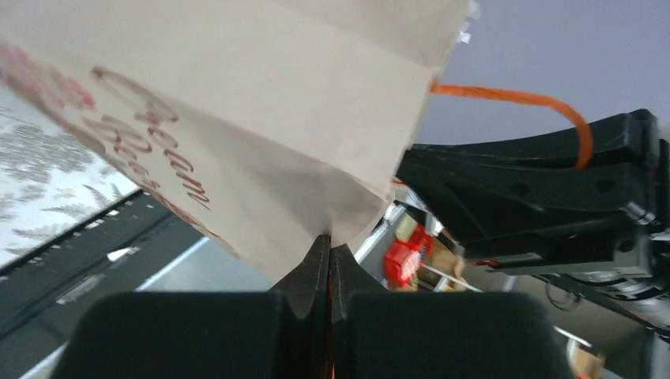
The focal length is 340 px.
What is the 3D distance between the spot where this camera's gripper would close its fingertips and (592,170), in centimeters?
12.1

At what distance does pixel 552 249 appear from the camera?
7.10 inches

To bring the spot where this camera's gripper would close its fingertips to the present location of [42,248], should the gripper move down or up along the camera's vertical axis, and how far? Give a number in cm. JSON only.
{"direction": "down", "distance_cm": 4.0}

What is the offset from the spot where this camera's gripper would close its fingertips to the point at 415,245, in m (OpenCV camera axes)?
(0.865, 0.552, 3.586)

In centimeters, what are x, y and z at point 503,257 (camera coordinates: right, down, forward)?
(9.5, 3.6, 19.2)

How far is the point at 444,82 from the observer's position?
0.723 m

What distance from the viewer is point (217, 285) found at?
1.905 feet

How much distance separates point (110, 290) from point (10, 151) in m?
0.203

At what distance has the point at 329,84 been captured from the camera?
115 millimetres

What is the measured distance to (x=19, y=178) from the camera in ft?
1.060

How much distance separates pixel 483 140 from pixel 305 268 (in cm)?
71.8

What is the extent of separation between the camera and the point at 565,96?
57.9 cm

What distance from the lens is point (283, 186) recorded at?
0.125m

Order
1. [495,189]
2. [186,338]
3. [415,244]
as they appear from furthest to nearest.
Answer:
[415,244]
[495,189]
[186,338]

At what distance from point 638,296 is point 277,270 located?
0.203 meters

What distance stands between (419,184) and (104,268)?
1.342 ft

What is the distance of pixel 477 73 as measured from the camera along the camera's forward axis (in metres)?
0.653

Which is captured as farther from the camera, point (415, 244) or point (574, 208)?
point (415, 244)

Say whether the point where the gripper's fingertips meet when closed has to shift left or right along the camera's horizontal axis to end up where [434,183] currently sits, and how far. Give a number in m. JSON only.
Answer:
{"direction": "right", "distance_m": 0.059}

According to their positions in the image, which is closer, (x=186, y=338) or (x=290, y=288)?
(x=186, y=338)

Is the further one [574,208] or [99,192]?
[99,192]

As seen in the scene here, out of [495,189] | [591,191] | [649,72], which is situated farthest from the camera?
[649,72]

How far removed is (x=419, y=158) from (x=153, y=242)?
0.406m

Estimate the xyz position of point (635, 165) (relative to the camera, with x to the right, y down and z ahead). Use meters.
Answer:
(0.135, -0.013, 0.151)

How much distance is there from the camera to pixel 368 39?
4.62 inches

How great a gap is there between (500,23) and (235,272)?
0.637m

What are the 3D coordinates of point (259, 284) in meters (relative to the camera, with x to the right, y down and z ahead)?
(-0.155, 0.183, 0.681)
